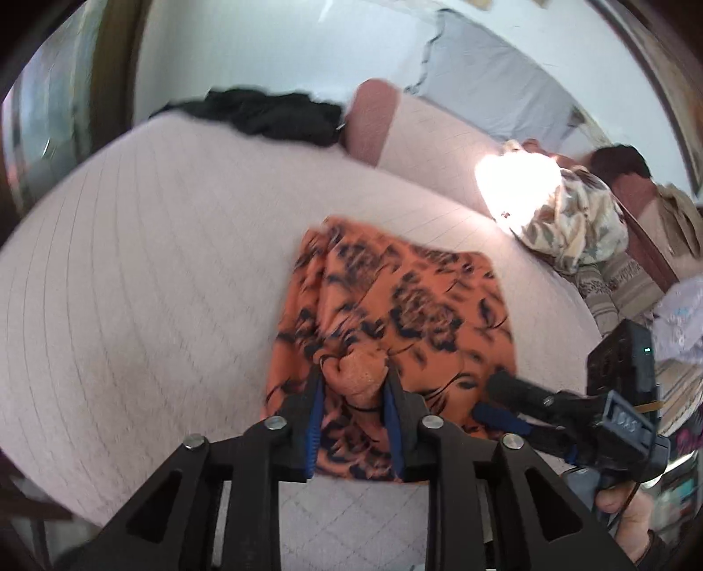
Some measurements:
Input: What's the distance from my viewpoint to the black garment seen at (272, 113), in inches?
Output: 16.9 in, roughly.
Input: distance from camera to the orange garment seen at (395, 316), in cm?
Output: Roughly 21.5 cm.
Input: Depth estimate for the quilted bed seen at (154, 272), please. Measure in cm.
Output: I'd estimate 20.7 cm.
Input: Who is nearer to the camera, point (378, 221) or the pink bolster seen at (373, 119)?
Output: I'd say point (378, 221).
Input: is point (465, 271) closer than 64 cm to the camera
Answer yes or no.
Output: yes
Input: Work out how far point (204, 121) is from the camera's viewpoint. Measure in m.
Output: Roughly 0.439 m.
